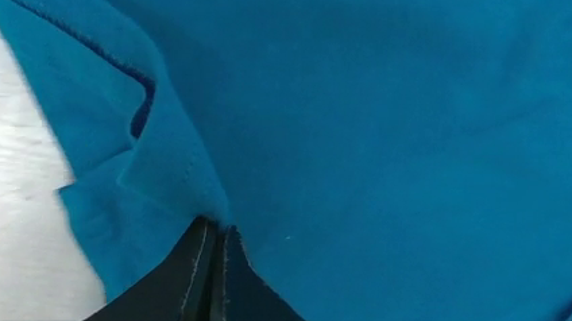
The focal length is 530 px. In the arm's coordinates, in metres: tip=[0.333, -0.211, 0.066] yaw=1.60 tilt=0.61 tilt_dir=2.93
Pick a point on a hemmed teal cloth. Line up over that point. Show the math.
Hemmed teal cloth: pixel (412, 47)
Going straight down, the gripper lands at: (204, 199)
Gap right in the image ≈ 0.076 m
Gap up in the image ≈ 0.048 m
Image right, in the arm's axes = (cos(yaw), sin(yaw)) = (cos(1.60), sin(1.60)) = (-0.029, 1.000)
Image up, in the arm's axes = (-sin(yaw), cos(yaw)) = (-1.000, -0.029)
Move = gap right * image right + gap up * image up = 0.076 * (-0.029, 1.000) + 0.048 * (-1.000, -0.029) = (-0.050, 0.075) m
Goal = tip + move = (0.333, -0.211) + (-0.050, 0.075) = (0.283, -0.136) m
Length of the move = sqrt((-0.050)^2 + 0.075^2) = 0.090 m
Lined up before the move (within 0.02 m)? 0.090 >= 0.02, so no
